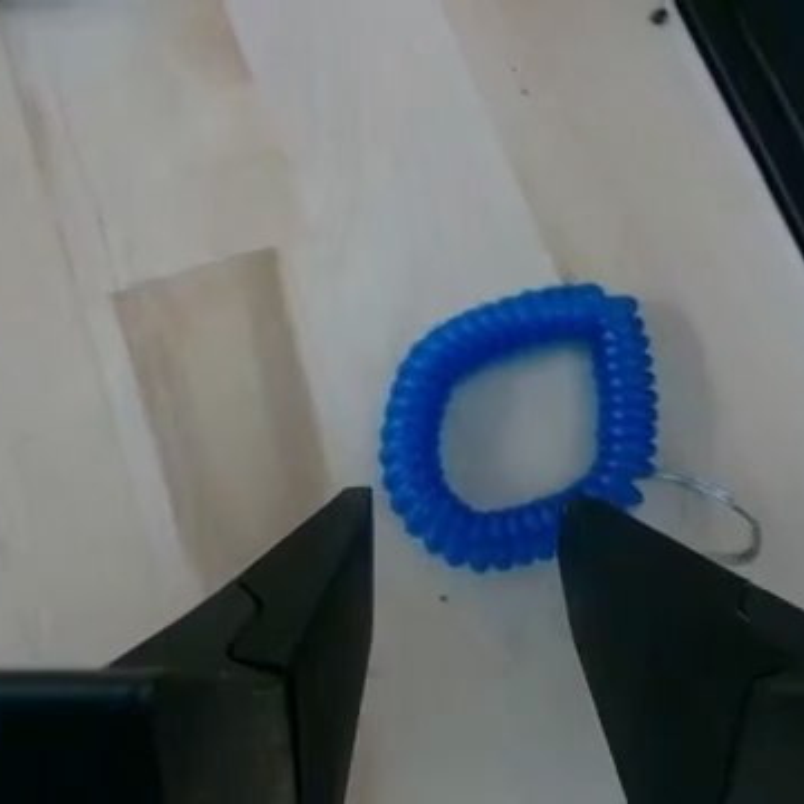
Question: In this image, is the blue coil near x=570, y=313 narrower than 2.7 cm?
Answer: no

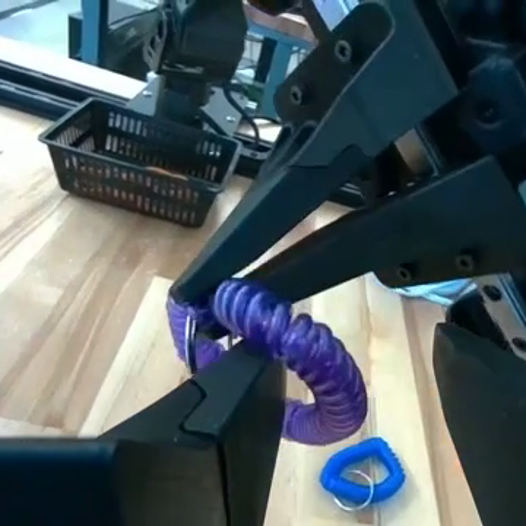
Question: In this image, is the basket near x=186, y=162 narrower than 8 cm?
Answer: no

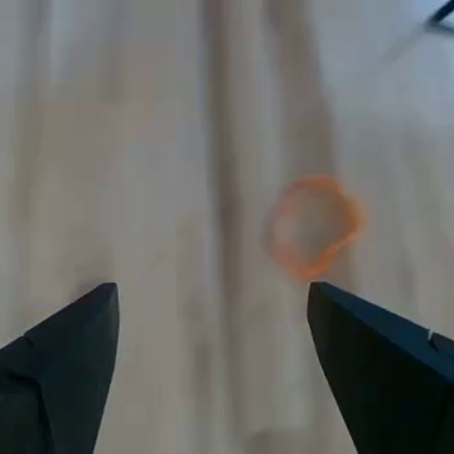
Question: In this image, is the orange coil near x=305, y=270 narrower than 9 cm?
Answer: yes

